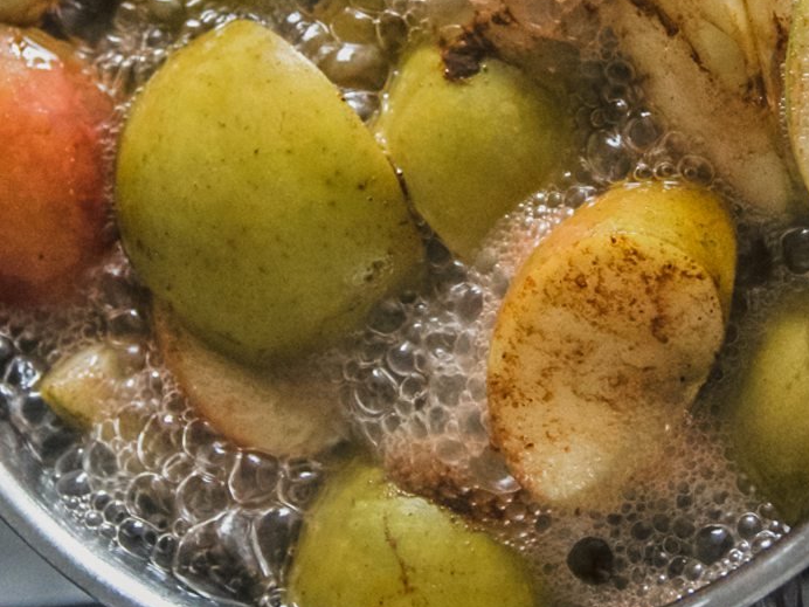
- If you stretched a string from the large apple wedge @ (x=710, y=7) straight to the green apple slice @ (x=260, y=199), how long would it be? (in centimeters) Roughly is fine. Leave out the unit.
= 10
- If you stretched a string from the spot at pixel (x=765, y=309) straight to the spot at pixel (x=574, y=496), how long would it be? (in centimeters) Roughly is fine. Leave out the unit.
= 5
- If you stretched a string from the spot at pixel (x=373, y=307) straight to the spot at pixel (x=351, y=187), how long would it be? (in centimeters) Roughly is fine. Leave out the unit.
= 4
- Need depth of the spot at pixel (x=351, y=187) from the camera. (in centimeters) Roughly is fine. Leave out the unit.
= 44
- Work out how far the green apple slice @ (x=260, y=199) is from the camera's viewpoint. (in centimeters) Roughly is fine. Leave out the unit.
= 44
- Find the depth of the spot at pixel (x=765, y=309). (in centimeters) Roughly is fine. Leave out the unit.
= 45
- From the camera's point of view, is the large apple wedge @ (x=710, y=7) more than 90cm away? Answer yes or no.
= No
